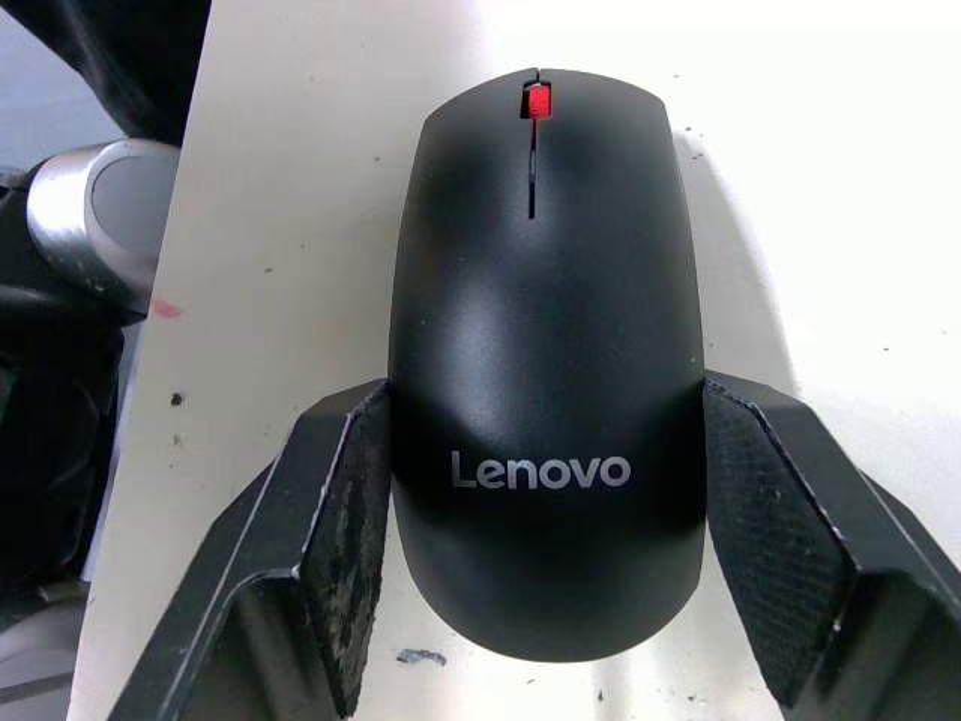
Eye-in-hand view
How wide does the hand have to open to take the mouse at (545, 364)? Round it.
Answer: 5 centimeters
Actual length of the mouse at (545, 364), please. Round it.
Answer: 10 centimeters
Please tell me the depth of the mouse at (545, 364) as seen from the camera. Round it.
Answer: 9 centimeters
